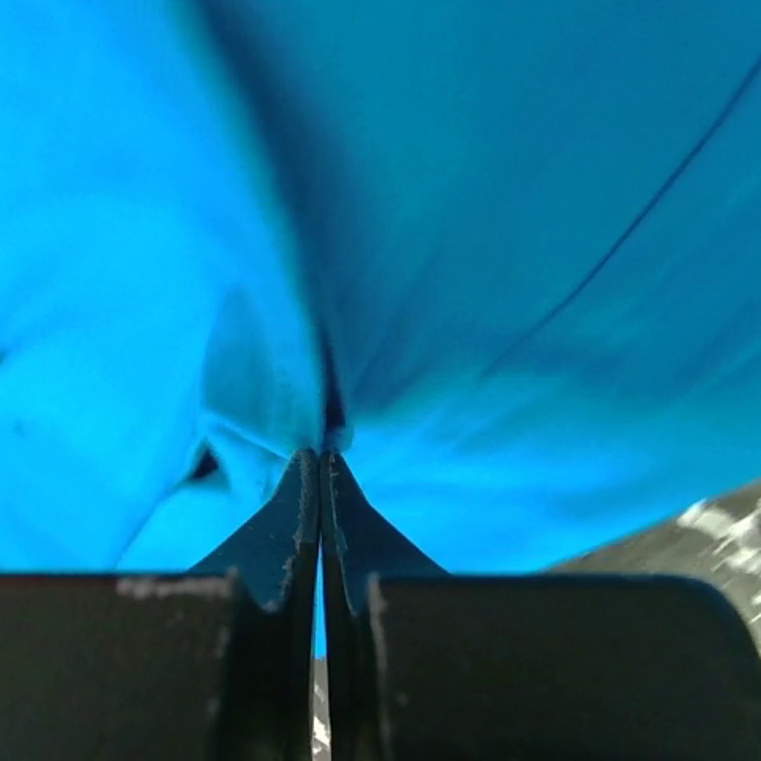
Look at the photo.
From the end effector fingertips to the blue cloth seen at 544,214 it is 7 cm.
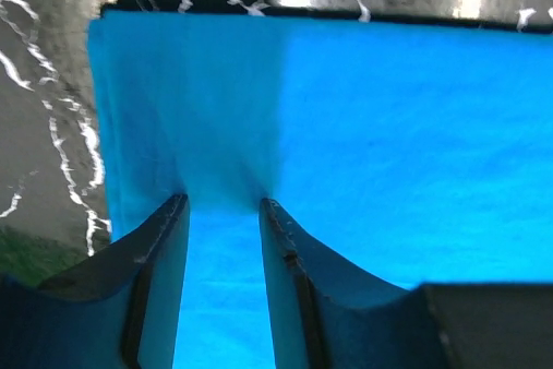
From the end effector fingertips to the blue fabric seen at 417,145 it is 7 cm.
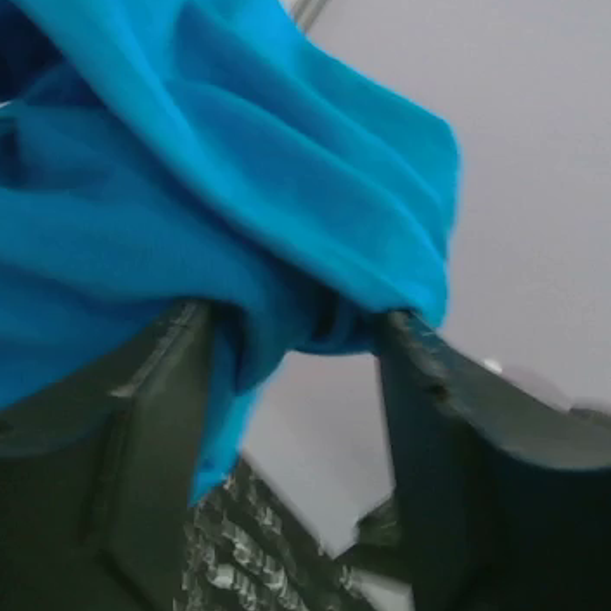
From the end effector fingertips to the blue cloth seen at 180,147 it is 5 cm.
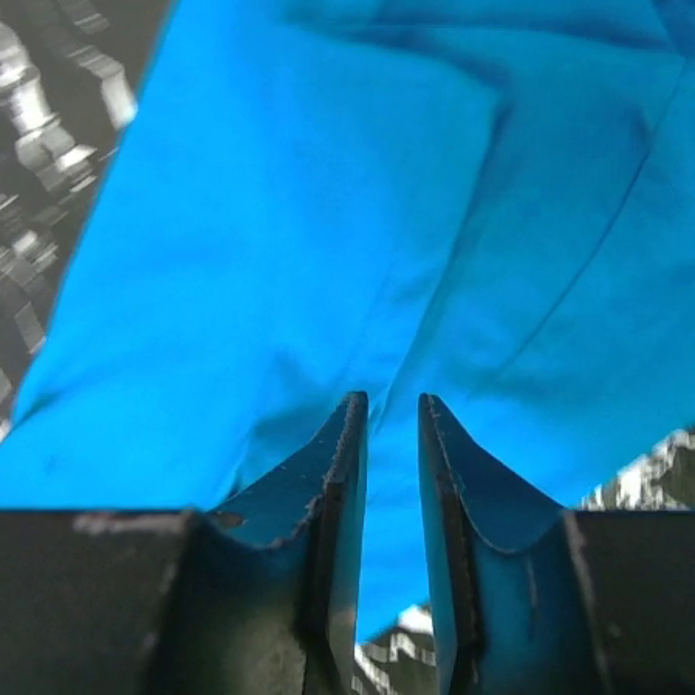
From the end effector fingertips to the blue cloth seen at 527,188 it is 9 cm.
